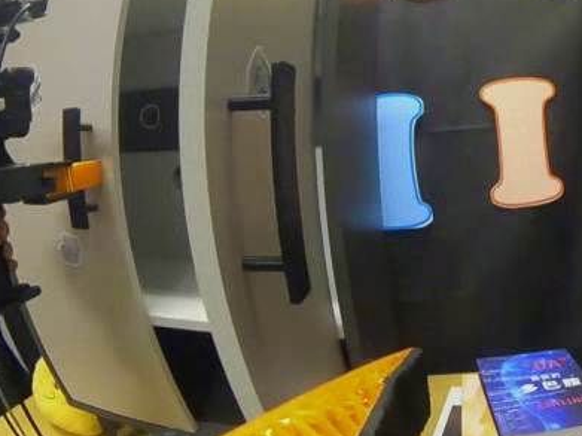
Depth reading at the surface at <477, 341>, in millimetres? 1039 mm
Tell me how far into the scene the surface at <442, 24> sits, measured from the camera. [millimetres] 982 mm
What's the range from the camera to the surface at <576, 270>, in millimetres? 963 mm
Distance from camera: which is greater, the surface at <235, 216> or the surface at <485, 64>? the surface at <485, 64>
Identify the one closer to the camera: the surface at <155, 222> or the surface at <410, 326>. the surface at <155, 222>
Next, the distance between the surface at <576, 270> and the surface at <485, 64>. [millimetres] 596 mm
